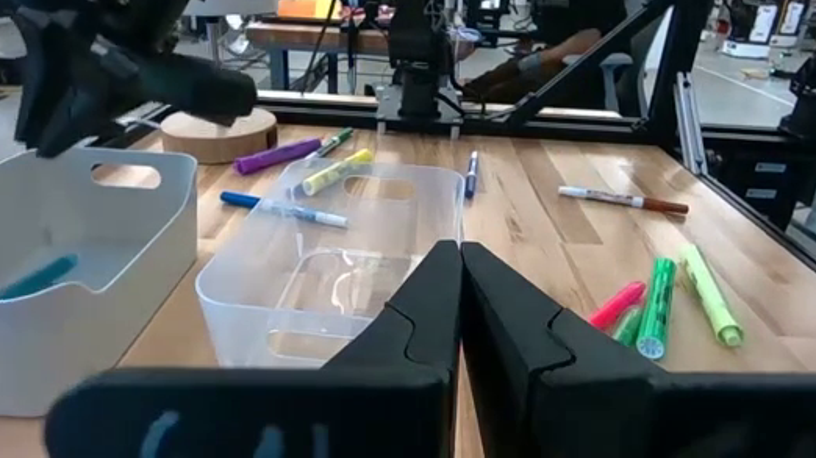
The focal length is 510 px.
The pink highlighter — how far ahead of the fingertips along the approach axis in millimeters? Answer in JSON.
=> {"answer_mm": 233}
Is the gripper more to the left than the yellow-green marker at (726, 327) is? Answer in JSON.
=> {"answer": true}
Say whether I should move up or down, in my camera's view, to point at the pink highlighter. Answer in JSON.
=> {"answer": "down"}
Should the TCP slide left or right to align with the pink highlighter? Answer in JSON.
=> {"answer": "right"}
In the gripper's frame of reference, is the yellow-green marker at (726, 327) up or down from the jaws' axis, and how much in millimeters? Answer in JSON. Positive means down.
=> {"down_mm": 158}
